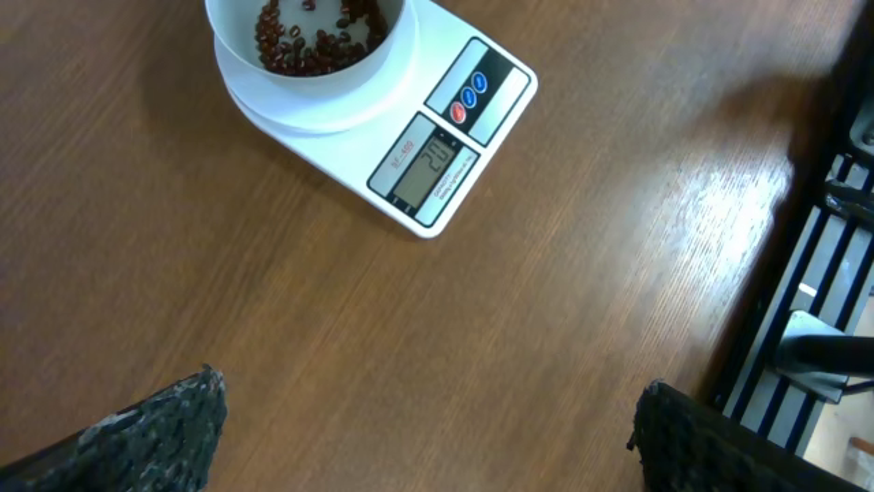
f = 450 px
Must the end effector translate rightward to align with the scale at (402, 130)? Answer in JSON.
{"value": false}
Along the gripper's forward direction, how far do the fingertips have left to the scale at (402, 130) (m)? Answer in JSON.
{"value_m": 0.251}
